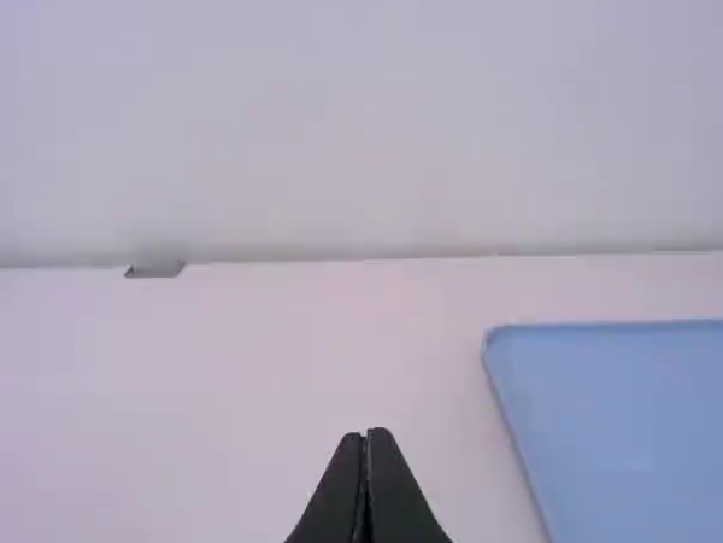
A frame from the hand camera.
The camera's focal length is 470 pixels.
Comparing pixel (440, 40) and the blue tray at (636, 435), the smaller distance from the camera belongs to the blue tray at (636, 435).
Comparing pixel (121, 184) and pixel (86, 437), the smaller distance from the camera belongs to pixel (86, 437).
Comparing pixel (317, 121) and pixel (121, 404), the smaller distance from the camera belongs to pixel (121, 404).
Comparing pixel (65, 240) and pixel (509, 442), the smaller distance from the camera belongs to pixel (509, 442).
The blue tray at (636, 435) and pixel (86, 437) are 40.1 cm apart.
